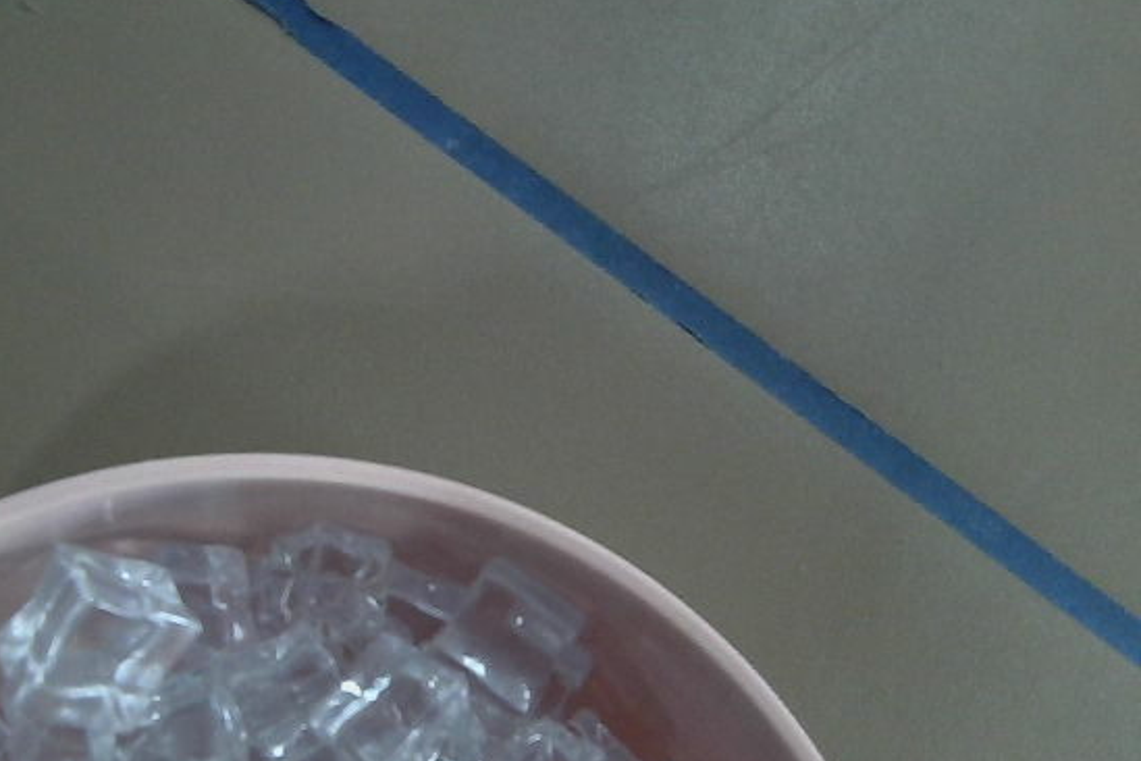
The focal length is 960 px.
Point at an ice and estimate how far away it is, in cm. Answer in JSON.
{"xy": [90, 647], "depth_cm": 16.6}
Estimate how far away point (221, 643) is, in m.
0.18
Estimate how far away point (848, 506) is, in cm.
24.9
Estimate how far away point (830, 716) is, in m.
0.25
